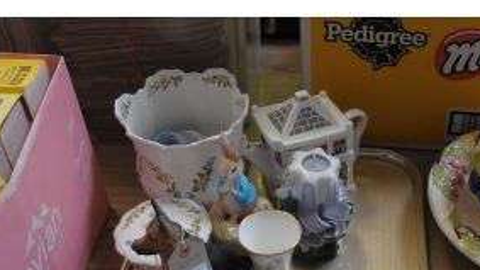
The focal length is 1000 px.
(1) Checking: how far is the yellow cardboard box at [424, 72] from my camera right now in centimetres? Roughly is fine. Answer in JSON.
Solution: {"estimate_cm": 118}
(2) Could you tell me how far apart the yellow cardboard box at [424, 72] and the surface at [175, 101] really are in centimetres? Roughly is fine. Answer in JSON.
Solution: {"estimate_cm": 29}
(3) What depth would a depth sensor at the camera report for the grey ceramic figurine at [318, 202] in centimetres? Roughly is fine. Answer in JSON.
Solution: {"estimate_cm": 105}
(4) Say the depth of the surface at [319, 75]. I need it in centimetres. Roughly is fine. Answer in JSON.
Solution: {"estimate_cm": 119}
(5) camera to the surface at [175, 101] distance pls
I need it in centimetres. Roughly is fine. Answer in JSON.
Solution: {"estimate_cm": 114}
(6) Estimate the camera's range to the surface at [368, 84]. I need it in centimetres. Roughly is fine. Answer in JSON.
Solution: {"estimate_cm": 120}
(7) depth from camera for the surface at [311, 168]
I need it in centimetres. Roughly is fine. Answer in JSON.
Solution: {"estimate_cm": 105}
